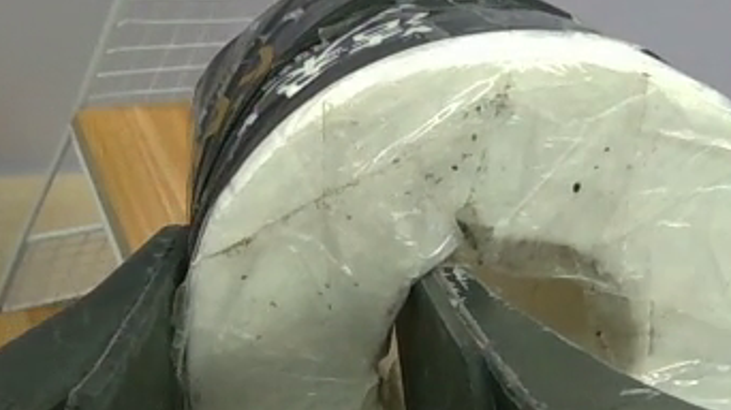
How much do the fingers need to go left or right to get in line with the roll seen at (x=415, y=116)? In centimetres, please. right by 1.6
